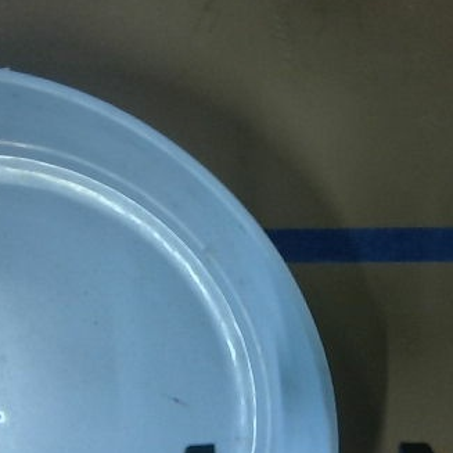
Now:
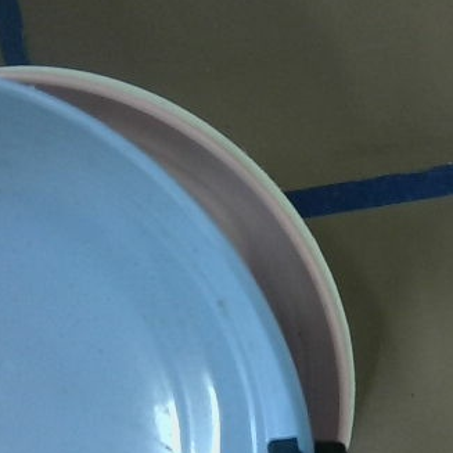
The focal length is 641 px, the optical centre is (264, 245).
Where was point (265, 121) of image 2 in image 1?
out of view
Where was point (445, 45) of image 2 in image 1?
out of view
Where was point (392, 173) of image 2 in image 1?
out of view
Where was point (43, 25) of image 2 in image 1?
out of view
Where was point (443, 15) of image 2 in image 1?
out of view
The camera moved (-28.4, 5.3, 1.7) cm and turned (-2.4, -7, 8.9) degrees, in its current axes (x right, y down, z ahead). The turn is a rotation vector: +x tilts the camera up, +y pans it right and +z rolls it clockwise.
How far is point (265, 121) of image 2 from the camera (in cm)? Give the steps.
Match in image 1: out of view, so can't triangulate
Depth by eye ~ 21.0 cm
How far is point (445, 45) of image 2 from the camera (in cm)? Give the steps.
Match in image 1: out of view, so can't triangulate
Depth by eye ~ 19.9 cm
